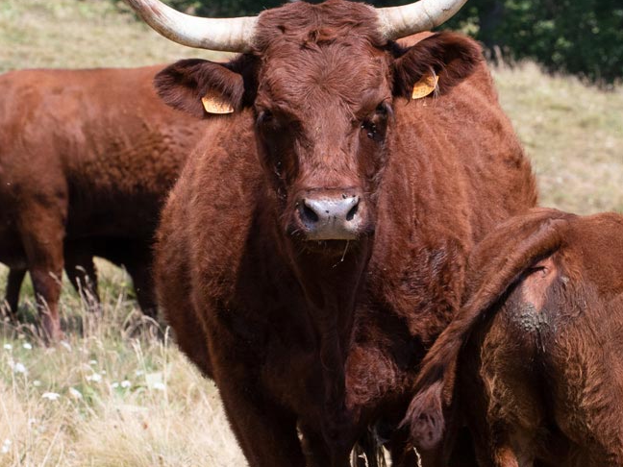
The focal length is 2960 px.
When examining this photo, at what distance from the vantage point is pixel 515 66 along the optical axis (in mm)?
57875

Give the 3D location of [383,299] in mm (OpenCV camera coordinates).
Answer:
(241, 222, 9981)

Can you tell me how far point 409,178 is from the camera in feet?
34.5

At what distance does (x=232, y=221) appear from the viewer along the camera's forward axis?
10425 mm

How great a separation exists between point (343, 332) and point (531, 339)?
0.76 meters

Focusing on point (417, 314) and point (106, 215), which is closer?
point (417, 314)

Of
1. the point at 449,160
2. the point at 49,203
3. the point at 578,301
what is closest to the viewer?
the point at 578,301

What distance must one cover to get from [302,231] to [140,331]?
13.6 meters

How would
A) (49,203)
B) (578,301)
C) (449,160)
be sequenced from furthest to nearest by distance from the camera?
(49,203)
(449,160)
(578,301)

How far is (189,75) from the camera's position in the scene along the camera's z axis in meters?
10.1

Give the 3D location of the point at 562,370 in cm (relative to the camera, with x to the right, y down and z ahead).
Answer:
(79, 43, 928)

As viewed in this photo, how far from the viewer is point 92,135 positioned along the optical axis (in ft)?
76.3

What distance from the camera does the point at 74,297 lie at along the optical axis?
79.8 feet

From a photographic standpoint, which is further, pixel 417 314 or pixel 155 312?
pixel 155 312

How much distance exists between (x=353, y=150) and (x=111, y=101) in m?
14.2

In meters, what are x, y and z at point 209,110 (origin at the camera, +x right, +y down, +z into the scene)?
(-0.35, -0.42, 10.12)

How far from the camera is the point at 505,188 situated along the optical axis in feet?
40.1

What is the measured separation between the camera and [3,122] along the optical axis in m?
23.8

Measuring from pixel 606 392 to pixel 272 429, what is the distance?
1.47 meters

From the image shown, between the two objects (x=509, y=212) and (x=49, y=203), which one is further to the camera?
(x=49, y=203)

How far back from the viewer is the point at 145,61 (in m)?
45.4

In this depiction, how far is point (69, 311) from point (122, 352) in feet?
14.4

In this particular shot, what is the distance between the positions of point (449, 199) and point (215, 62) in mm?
1046
